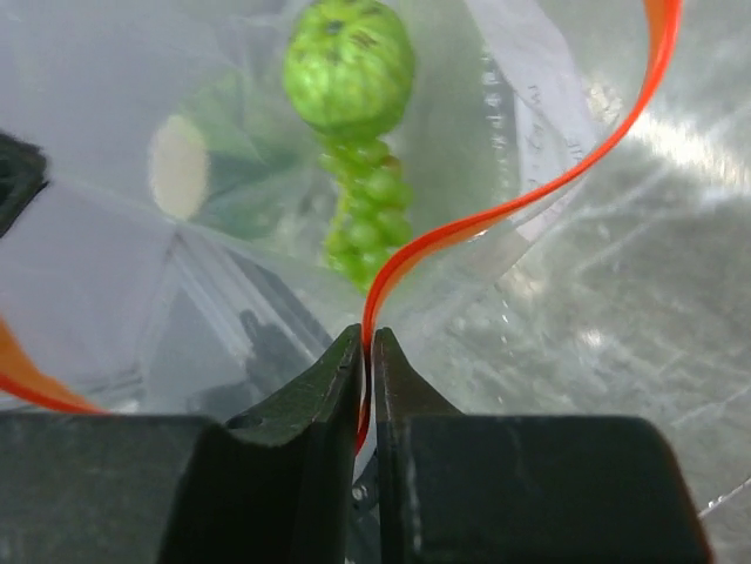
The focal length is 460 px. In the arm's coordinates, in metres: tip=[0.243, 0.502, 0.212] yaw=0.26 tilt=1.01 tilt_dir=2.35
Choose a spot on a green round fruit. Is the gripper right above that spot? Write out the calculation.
Green round fruit: at (350, 55)
Going straight down, the gripper lands at: (564, 295)
Gap right in the image ≈ -0.056 m
Gap up in the image ≈ 0.120 m
Image right, in the arm's axes = (cos(yaw), sin(yaw)) = (cos(0.26), sin(0.26)) = (0.966, 0.257)
Image up, in the arm's axes = (-sin(yaw), cos(yaw)) = (-0.257, 0.966)
Move = gap right × image right + gap up × image up = -0.056 × (0.966, 0.257) + 0.120 × (-0.257, 0.966) = (-0.085, 0.102) m
Target = tip + move = (0.243, 0.502) + (-0.085, 0.102) = (0.158, 0.604) m
Length of the move = √((-0.085)² + 0.102²) = 0.133 m
Lined up (within 0.02 m)? 0.133 ≥ 0.02, so no
